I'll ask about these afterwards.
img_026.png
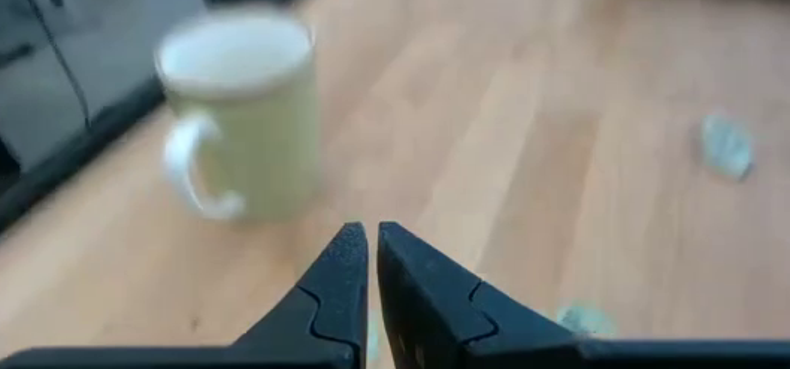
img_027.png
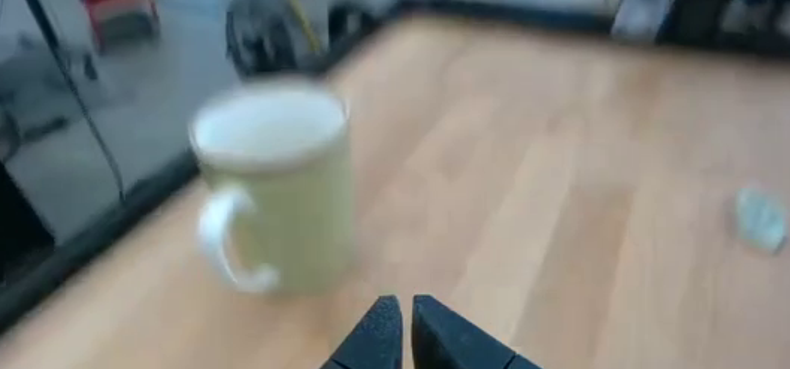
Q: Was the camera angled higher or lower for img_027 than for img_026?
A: Higher.
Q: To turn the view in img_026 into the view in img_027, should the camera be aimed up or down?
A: Up.
